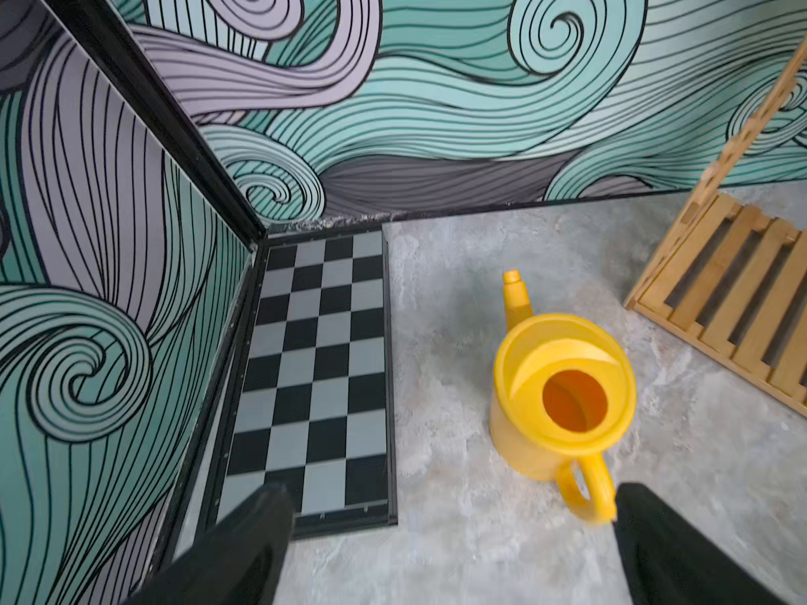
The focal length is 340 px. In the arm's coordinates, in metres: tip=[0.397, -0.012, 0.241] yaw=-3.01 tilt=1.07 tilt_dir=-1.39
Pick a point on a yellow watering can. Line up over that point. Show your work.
Yellow watering can: pixel (555, 372)
Spot straight below the gripper: (475, 536)
Error right in the image ≈ 0.062 m
Error up in the image ≈ 0.085 m
Image right, in the arm's axes = (cos(yaw), sin(yaw)) = (cos(-3.01), sin(-3.01)) = (-0.991, -0.131)
Image up, in the arm's axes = (-sin(yaw), cos(yaw)) = (0.131, -0.991)
Move = error right · image right + error up · image up = 0.062 · (-0.991, -0.131) + 0.085 · (0.131, -0.991) = (-0.050, -0.092) m
New position = tip + move = (0.397, -0.012) + (-0.050, -0.092) = (0.347, -0.104) m
Length of the move = √((-0.050)² + (-0.092)²) = 0.105 m
Already lined up (within 0.02 m)? 0.105 ≥ 0.02, so no
